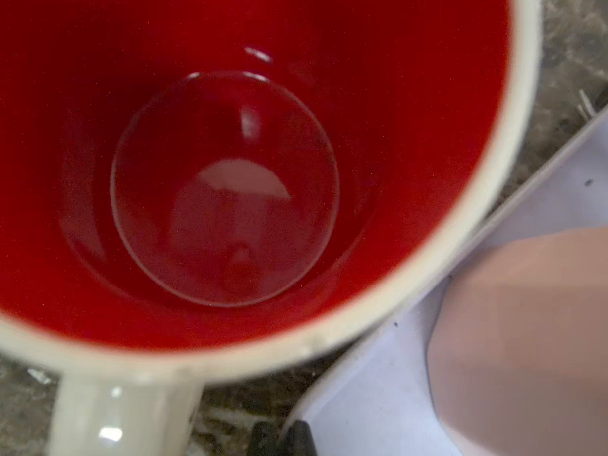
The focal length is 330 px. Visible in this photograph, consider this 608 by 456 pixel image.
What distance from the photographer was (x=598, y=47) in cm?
16.0

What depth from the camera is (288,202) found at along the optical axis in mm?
113

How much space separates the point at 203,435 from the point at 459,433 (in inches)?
3.16

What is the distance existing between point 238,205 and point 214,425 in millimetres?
68

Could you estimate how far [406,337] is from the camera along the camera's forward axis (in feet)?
0.39

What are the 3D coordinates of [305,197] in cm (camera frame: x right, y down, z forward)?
(0.0, -0.9, 11.4)

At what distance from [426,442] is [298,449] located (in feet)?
0.19

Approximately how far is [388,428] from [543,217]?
9.5cm

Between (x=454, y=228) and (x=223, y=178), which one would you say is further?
(x=223, y=178)

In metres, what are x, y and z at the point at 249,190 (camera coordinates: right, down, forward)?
(-0.019, -0.011, 0.112)

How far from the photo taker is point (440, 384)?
0.356 feet

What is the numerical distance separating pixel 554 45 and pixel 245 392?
0.597 ft

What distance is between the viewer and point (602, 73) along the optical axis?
0.16 metres

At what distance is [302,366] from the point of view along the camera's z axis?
11.1 cm

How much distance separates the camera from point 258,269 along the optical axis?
4.24 inches

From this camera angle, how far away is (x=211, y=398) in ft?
0.34

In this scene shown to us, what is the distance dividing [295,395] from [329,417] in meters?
0.01

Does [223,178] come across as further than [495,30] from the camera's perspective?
Yes

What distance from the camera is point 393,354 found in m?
0.12

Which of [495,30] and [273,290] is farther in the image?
[273,290]

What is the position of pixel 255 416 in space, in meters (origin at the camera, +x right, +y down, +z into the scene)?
(-0.016, 0.058, 0.105)
